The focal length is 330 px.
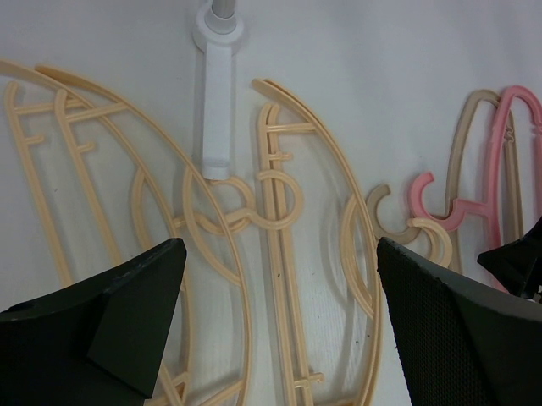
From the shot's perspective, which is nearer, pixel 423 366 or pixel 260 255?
pixel 423 366

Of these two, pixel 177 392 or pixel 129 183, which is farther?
pixel 129 183

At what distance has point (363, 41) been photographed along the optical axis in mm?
449

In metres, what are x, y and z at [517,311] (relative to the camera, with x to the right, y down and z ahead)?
(0.051, 0.023, 0.069)

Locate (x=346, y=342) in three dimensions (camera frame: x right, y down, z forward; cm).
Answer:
(7.8, 15.2, 35.9)

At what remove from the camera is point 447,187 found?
1.415 ft

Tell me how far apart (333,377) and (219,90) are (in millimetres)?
332

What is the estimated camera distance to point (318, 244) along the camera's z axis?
374 millimetres

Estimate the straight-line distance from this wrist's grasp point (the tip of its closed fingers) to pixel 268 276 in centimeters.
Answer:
21.2

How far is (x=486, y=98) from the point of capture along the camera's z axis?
0.479m

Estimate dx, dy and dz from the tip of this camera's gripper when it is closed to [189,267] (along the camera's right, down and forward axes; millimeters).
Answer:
(-88, 46, 186)

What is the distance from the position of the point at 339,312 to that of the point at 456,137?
29.0 cm

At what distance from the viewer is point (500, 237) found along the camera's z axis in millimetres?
432

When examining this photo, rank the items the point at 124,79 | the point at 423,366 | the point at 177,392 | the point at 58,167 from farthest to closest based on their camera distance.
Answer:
the point at 124,79 > the point at 58,167 > the point at 177,392 > the point at 423,366

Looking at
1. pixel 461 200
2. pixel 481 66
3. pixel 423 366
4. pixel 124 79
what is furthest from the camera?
pixel 481 66

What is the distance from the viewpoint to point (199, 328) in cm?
32.6

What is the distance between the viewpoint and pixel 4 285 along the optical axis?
11.58 inches

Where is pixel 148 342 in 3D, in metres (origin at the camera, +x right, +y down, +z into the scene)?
(-0.043, 0.047, 0.110)

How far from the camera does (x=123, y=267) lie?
0.107 metres

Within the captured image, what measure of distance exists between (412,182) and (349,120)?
11.2 centimetres

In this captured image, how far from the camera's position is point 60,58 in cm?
34.5

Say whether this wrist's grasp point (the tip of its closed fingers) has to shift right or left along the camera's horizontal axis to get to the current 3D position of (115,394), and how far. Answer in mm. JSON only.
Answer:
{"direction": "left", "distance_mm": 45}

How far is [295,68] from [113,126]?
225 mm

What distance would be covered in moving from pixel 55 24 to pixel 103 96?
0.098 m

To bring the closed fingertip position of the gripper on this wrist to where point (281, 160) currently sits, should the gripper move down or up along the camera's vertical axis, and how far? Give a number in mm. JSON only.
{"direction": "up", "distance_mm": 69}

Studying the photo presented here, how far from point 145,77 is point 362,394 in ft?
1.357

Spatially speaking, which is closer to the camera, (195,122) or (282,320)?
(282,320)
